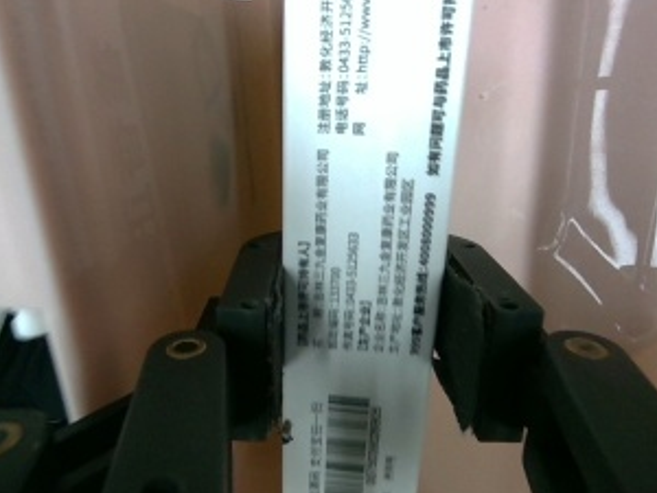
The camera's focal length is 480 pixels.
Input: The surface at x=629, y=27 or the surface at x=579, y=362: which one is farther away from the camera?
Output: surface at x=629, y=27
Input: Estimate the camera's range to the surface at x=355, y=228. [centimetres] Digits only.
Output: 7.2
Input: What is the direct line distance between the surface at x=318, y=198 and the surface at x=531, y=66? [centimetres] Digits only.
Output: 11.9
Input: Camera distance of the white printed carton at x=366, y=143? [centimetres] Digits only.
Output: 6.8
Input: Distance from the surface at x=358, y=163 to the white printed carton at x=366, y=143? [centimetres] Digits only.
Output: 0.3
